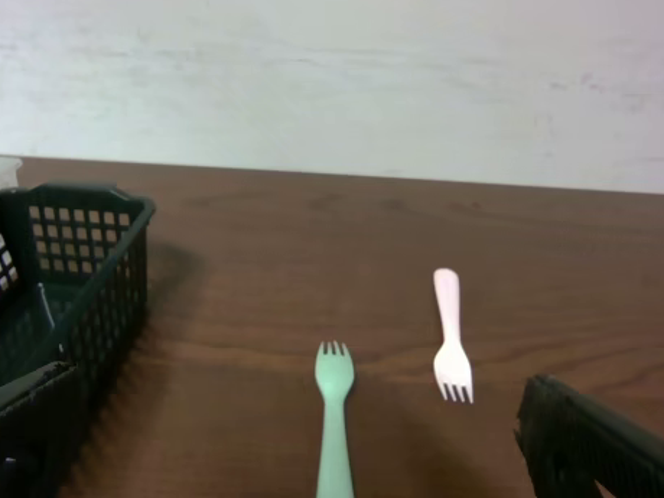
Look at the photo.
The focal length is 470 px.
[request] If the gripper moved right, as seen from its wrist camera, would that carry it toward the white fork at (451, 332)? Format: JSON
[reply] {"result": "yes"}
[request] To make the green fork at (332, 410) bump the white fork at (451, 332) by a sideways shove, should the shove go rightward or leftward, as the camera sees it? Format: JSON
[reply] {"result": "rightward"}
